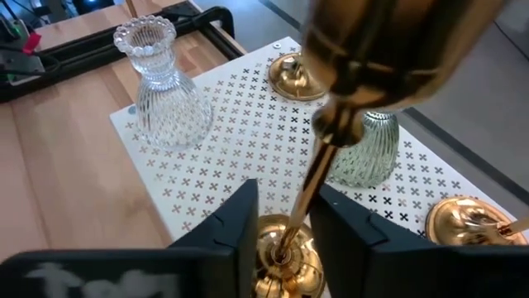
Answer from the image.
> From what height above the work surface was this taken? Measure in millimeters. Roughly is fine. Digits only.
329
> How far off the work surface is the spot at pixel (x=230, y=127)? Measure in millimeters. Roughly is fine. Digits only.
136
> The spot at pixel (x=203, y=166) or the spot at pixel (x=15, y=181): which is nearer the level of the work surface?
spot at pixel (x=15, y=181)
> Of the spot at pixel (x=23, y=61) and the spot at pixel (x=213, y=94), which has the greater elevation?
spot at pixel (x=213, y=94)
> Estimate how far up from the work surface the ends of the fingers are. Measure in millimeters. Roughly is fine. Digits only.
228
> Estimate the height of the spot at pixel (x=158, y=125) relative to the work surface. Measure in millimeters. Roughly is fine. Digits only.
154
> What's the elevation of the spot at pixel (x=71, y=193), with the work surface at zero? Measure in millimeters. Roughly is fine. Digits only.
0
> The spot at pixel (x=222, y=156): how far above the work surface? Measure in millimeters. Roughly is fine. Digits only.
136
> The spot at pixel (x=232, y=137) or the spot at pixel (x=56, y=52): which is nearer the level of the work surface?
spot at pixel (x=56, y=52)
